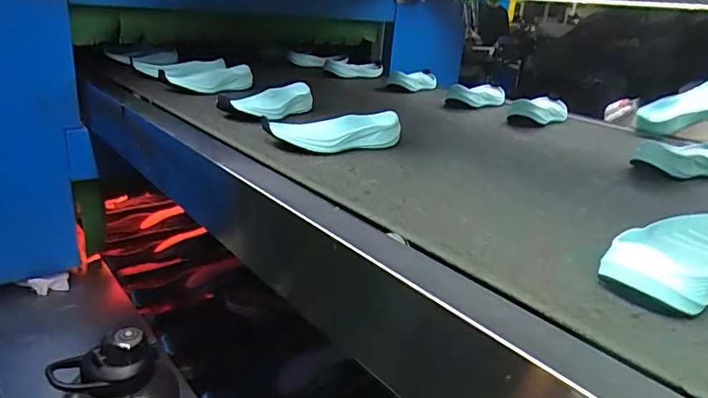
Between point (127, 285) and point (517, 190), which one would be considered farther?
point (127, 285)

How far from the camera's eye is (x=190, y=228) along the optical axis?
139.8 cm

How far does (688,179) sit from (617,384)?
48.3cm

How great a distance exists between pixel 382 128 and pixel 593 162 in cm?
29.7

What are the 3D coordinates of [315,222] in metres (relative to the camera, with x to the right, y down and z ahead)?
(-0.032, 0.020, 0.419)

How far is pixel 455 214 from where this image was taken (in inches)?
19.00

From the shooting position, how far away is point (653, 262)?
337mm

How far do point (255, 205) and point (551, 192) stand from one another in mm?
346

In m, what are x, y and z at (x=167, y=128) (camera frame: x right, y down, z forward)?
(-0.251, -0.095, 0.679)

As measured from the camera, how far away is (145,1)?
3.139 feet

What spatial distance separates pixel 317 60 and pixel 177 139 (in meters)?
0.92

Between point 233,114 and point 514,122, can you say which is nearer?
point 233,114

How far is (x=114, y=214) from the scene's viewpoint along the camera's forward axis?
154.6 cm

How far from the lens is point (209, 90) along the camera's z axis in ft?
3.13

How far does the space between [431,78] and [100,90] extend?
70.2 cm

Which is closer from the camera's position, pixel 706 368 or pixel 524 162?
pixel 706 368

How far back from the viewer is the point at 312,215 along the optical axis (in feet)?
1.42

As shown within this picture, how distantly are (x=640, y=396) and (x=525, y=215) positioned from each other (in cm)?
24.4

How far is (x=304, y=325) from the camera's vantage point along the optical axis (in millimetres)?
962

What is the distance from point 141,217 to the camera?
59.77 inches

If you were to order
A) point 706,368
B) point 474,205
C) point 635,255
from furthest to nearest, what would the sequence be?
point 474,205 → point 635,255 → point 706,368

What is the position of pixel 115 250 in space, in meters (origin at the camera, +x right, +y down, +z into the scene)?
(-0.634, 0.136, 1.347)

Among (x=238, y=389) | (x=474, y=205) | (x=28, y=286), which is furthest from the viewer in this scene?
(x=28, y=286)
